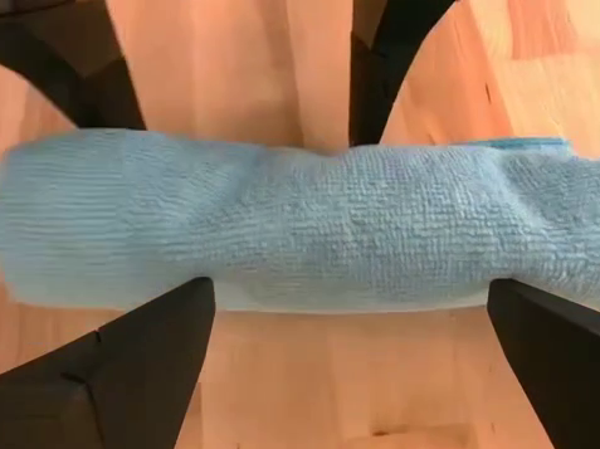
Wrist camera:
Straight-line range from the fingertips to the turquoise towel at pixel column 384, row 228: 1.9 cm.
